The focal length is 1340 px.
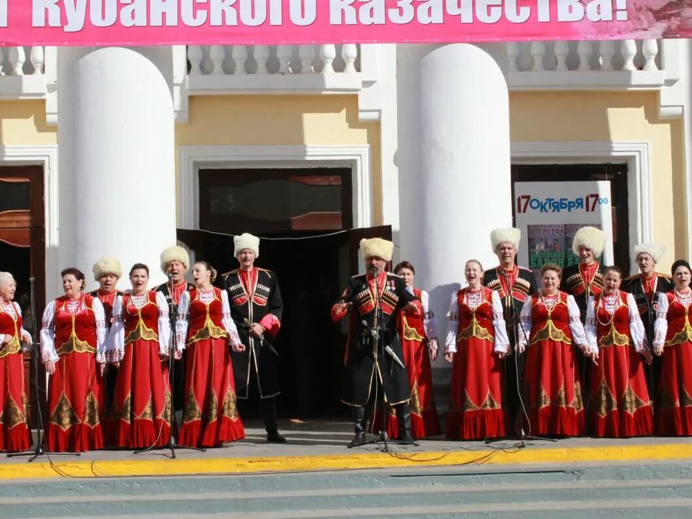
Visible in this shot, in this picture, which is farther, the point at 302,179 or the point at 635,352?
the point at 302,179

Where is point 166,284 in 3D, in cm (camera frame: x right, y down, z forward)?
(-153, 22, 1136)

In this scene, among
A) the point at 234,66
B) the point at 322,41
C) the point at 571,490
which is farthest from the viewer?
the point at 234,66

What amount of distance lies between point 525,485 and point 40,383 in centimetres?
458

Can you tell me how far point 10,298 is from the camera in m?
11.2

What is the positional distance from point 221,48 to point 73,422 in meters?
5.00

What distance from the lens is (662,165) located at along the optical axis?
592 inches

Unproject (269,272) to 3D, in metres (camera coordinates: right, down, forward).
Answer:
(-0.66, 0.11, 11.43)

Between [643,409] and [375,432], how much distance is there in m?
2.29

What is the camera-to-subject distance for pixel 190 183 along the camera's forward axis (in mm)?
14500

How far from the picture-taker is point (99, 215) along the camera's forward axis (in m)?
11.7

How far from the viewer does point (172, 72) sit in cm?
1228

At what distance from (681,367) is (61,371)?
17.3ft

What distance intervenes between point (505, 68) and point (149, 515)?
17.8ft

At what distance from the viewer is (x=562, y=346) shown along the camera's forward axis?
11406 mm

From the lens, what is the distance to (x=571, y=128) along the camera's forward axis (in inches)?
586

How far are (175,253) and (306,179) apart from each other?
3.81 meters

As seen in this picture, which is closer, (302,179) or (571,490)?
(571,490)

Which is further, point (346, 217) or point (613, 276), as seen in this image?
point (346, 217)

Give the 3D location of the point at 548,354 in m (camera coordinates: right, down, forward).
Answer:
(1.71, 0.80, 11.41)

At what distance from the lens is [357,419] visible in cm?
1112

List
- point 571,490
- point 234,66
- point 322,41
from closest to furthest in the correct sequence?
point 571,490, point 322,41, point 234,66

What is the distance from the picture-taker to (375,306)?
36.4 ft
